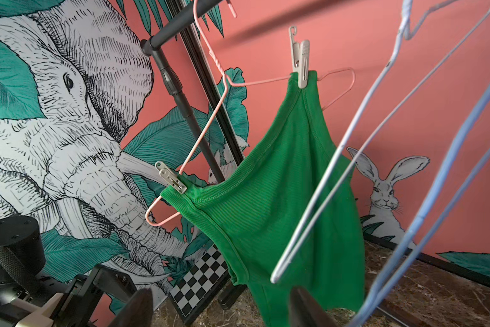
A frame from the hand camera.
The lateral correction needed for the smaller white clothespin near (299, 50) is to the right.
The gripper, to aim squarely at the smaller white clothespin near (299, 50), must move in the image up.
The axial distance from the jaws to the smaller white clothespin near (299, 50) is 283 millimetres.
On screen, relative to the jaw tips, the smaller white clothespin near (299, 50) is higher.
